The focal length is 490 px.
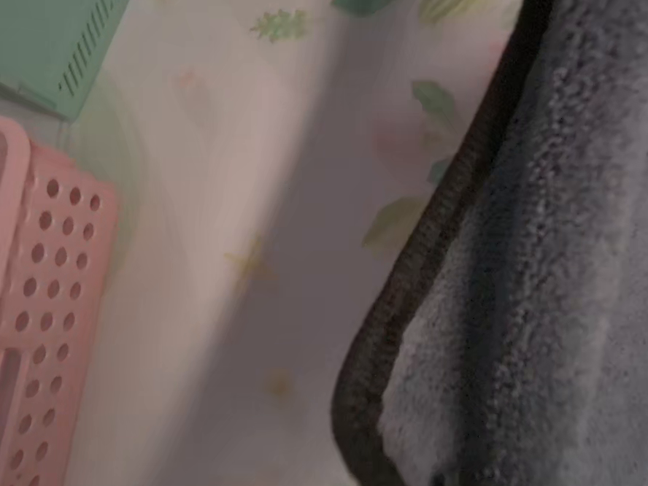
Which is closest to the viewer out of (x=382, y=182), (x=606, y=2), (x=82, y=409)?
(x=606, y=2)

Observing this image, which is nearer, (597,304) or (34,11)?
(597,304)

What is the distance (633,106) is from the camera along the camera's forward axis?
6.8cm

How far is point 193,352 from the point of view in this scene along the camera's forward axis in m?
0.299

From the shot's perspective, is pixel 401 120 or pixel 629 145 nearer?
pixel 629 145

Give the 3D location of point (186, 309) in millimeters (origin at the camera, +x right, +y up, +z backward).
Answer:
(-72, -33, -303)

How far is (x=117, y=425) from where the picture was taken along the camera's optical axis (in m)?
0.306

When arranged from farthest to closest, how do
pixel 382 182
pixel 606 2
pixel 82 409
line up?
pixel 82 409 > pixel 382 182 > pixel 606 2

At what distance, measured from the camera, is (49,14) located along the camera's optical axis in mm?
297

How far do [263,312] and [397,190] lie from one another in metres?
0.098

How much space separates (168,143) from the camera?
1.049 ft

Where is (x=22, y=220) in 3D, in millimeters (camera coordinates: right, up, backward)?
(-130, 12, -255)

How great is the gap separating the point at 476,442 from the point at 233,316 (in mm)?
223

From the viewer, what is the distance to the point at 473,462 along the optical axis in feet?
0.277

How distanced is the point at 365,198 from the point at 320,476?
138mm

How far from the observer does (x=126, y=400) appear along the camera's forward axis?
306 mm

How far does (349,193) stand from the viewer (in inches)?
11.19

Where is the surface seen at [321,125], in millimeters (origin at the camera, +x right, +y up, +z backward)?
(0, 66, -294)

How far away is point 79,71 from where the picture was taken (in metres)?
0.326

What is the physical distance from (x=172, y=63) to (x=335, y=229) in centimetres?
14.6

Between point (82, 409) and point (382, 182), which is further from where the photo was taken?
point (82, 409)

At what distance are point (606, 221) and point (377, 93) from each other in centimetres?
22.9

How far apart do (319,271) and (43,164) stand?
0.452 ft
